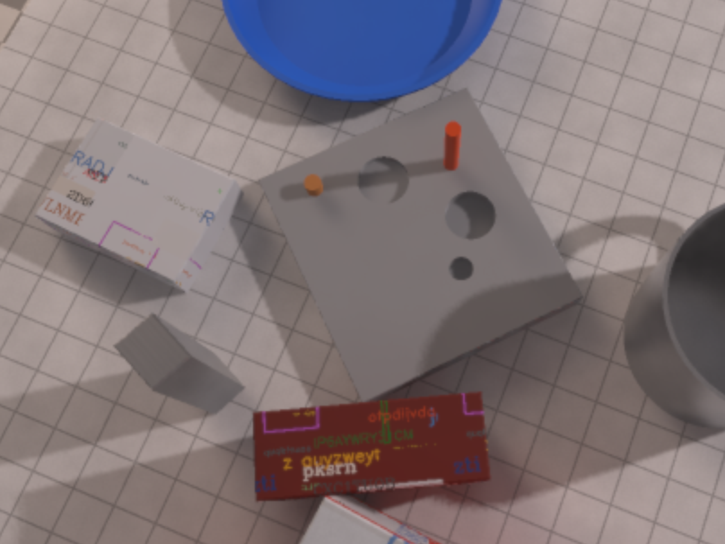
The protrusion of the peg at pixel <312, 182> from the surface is 8 millimeters.
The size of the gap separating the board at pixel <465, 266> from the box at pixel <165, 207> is 10 millimeters.
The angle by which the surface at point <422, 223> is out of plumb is 90 deg.
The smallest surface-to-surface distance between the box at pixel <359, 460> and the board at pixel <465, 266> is 6 millimeters.
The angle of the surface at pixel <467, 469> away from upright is 89 deg.
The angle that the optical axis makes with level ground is 72 deg.
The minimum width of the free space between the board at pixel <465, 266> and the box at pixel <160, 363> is 47 millimeters.
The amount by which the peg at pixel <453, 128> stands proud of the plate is 37 millimeters.
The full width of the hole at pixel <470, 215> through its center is 25 millimeters.
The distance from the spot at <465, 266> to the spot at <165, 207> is 147 millimeters.
